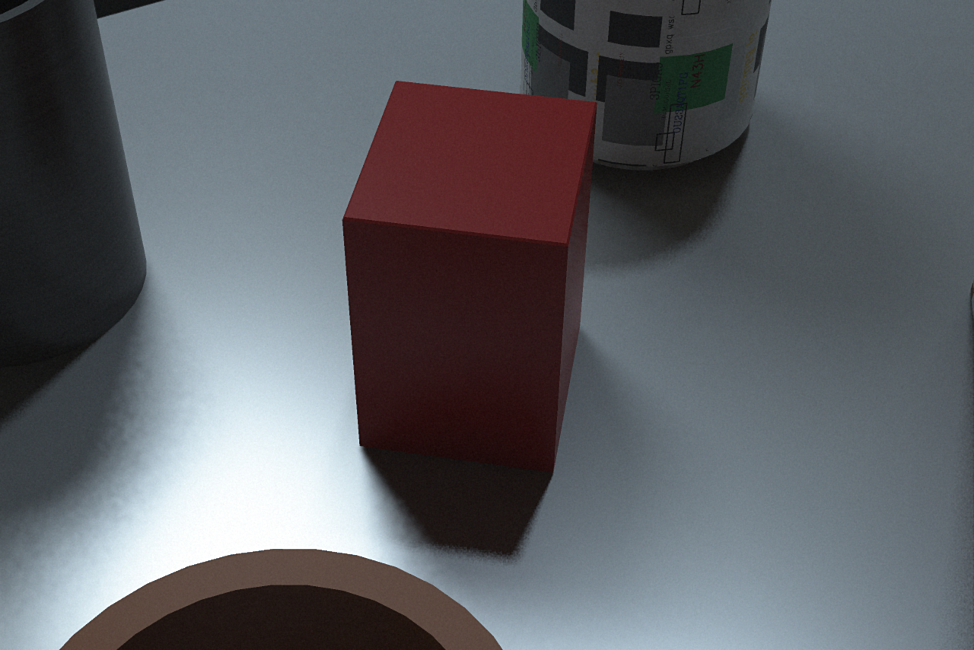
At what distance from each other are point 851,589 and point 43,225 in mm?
211

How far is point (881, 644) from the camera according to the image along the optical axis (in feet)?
1.036

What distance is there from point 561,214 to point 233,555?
9.9 cm

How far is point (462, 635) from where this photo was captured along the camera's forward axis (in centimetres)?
26.0

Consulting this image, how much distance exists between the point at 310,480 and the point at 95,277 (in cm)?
8.1

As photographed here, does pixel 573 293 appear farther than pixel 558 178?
Yes

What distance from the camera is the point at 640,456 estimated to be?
0.355 m

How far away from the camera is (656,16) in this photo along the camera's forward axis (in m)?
0.394

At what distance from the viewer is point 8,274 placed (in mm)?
354

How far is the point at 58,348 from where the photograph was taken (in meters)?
0.376

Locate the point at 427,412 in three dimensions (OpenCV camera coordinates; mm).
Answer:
(-14, 21, 343)

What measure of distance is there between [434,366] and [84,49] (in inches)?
4.42

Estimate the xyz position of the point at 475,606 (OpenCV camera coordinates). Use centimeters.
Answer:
(-0.2, 6.3, 32.2)

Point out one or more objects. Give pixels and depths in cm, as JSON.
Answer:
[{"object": "block", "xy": [469, 272], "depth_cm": 30.9}]

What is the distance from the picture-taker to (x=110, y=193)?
366 mm

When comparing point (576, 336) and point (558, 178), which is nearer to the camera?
point (558, 178)

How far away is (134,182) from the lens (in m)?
0.431

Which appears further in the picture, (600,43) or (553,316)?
(600,43)
